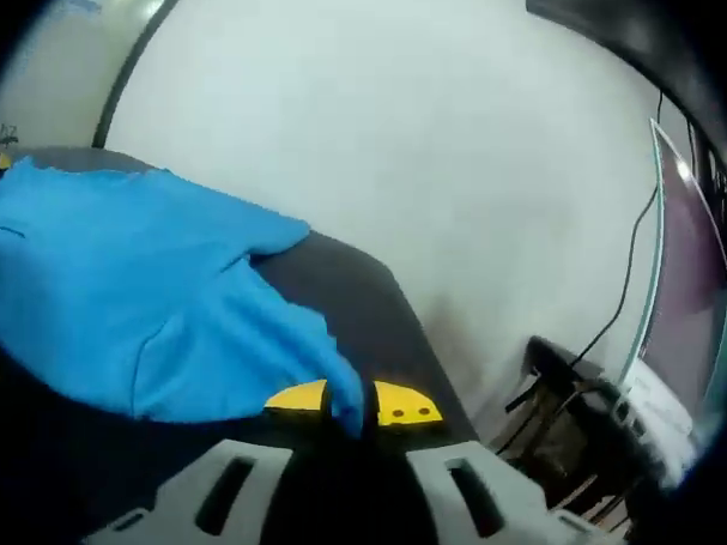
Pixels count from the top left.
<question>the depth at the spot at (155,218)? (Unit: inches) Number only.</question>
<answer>9.1</answer>
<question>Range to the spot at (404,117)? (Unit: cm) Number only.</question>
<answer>59.9</answer>
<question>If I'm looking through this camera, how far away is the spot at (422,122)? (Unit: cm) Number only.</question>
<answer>60.5</answer>
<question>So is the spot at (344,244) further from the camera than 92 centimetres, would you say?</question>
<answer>no</answer>
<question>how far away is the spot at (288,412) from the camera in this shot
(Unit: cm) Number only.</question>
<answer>7.7</answer>
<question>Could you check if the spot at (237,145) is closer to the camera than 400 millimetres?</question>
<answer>no</answer>
